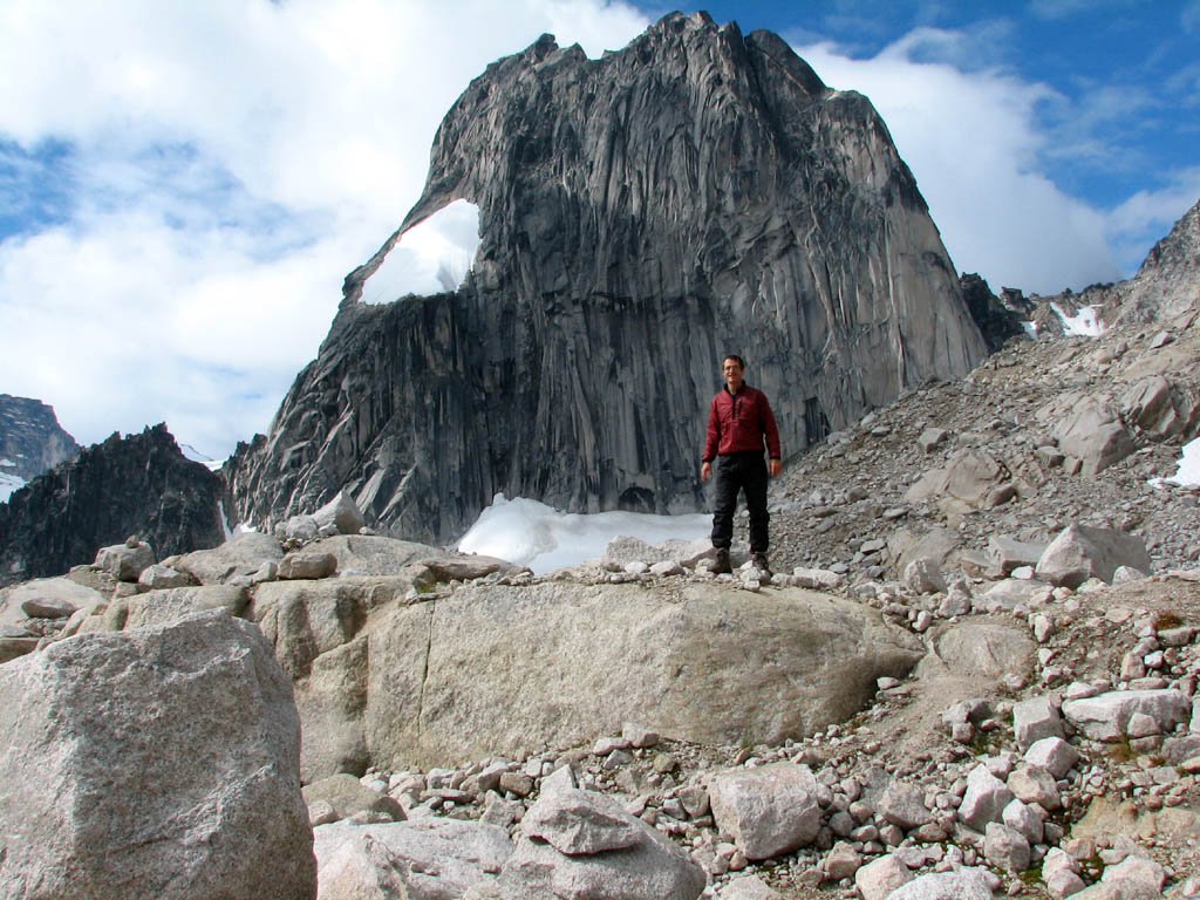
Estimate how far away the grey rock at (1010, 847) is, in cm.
451.2
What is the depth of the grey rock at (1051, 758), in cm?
506.2
